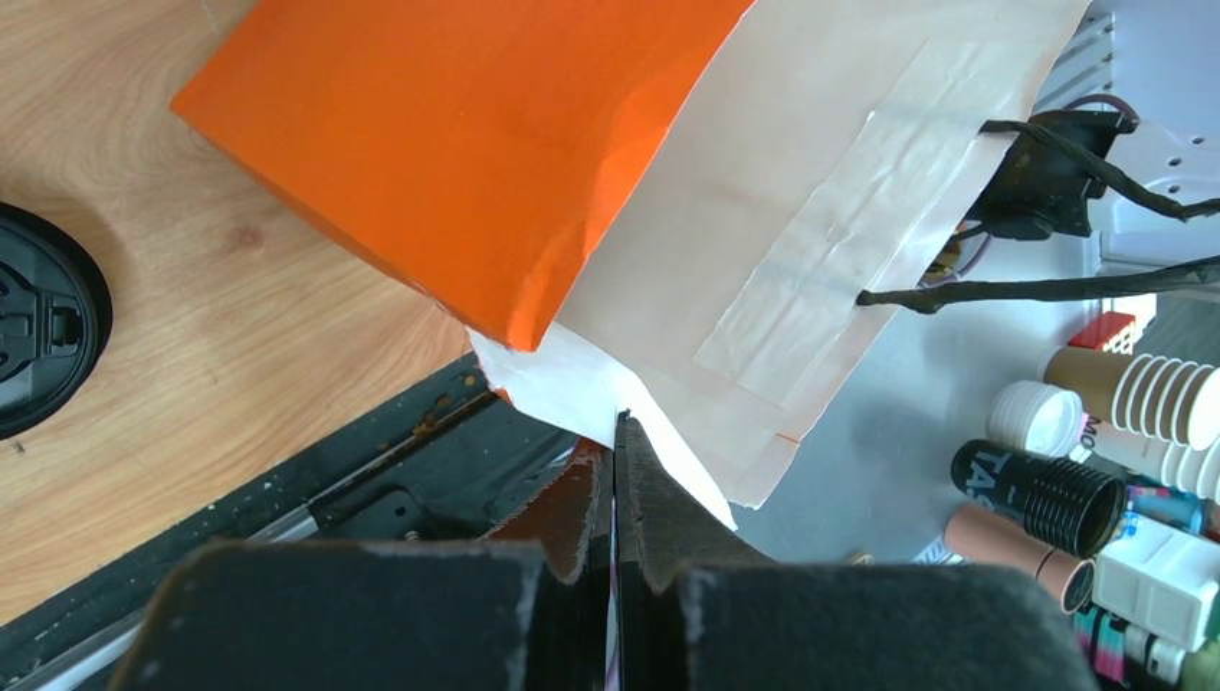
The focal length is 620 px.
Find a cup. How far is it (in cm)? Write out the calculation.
Position in the image: (1061, 497)
Edge pixels: (1020, 524), (1049, 460)
Apparent size = sqrt((1049 - 1020)**2 + (524 - 460)**2) = 70 px
True size ~ 7.2 cm
Depth = focal length * true size / apparent size = 620 * 7.2 / 70 = 63.8 cm
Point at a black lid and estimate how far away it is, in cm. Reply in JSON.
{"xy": [56, 310], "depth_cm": 25.0}
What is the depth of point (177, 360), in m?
0.312
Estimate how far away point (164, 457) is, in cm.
32.0
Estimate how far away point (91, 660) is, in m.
0.332
